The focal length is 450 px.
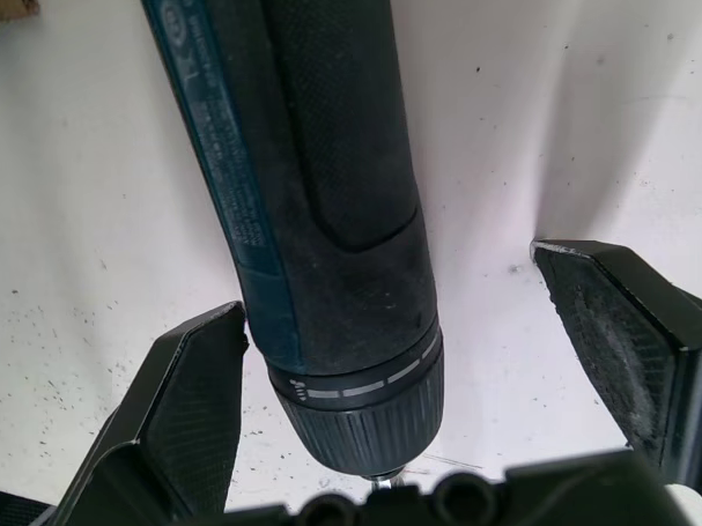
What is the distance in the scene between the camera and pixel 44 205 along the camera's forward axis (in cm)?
11.9

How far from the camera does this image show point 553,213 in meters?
0.104

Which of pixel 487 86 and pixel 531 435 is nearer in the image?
pixel 487 86

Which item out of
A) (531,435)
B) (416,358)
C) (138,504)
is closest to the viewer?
(138,504)

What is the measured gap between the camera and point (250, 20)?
62 mm

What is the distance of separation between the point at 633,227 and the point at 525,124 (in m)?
0.036

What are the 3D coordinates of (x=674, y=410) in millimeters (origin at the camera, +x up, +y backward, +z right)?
(-21, -64, 46)

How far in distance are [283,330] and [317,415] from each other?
0.069ft

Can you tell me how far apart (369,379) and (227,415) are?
29 mm

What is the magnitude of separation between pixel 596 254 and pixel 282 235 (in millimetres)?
55

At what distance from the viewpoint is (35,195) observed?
11.7 cm

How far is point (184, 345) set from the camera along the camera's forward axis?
0.082m

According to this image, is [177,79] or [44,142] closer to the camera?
[177,79]

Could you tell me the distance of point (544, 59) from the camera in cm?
8.9

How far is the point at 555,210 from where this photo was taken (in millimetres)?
104

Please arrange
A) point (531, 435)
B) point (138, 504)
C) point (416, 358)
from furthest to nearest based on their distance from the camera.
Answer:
1. point (531, 435)
2. point (416, 358)
3. point (138, 504)

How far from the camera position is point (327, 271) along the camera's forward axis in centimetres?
7.9

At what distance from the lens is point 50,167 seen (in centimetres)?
11.2

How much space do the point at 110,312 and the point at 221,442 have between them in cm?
7.4

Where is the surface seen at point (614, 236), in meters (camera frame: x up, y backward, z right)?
(0.006, -0.105, 0.062)

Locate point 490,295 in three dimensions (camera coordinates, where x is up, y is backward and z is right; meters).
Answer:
(-0.008, -0.115, 0.035)

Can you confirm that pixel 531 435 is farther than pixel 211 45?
Yes

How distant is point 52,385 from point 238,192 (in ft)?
0.434
